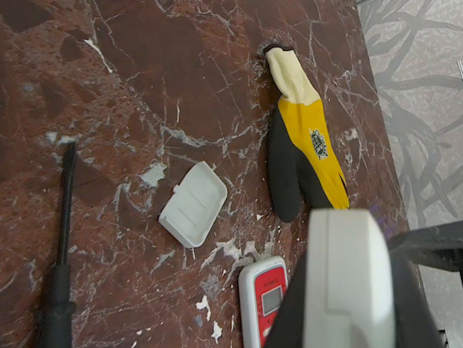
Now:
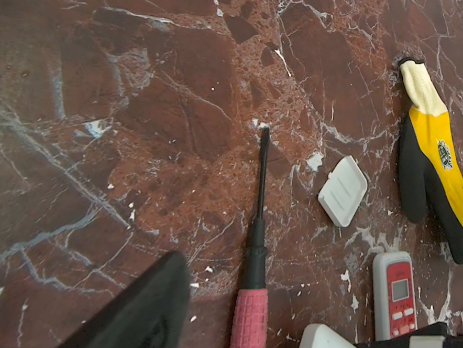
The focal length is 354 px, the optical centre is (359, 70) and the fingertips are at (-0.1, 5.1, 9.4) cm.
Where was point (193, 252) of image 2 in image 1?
out of view
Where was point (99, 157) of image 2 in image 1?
out of view
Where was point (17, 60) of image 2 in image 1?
out of view
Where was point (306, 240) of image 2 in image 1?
[143, 274]
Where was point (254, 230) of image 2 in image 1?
[51, 283]
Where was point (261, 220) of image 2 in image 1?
[64, 267]
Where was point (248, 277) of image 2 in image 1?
out of view
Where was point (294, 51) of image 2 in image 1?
[116, 41]
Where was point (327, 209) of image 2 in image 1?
[171, 230]
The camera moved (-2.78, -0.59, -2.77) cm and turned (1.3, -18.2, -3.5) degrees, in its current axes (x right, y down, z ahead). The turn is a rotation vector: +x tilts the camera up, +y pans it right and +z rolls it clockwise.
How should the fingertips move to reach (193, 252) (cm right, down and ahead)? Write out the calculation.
Match in image 1: out of view, so can't triangulate
Depth by eye ≈ 23.0 cm
Right of the camera ≈ -10.8 cm
Down from the camera ≈ 11.1 cm
Offset = (right, down, depth) - fingertips = (-10.8, 11.1, 23.0) - (-0.1, 5.1, 9.4) = (-10.7, 6.0, 13.6) cm
Would the fingertips close on that exact spot? no
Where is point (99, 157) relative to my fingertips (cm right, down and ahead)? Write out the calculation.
Match in image 1: out of view, so can't triangulate
Depth by eye ≈ 20.4 cm
Right of the camera ≈ -15.0 cm
Down from the camera ≈ 4.7 cm
Offset = (right, down, depth) - fingertips = (-15.0, 4.7, 20.4) - (-0.1, 5.1, 9.4) = (-14.9, -0.4, 11.0) cm
Would the fingertips close on that exact spot? no
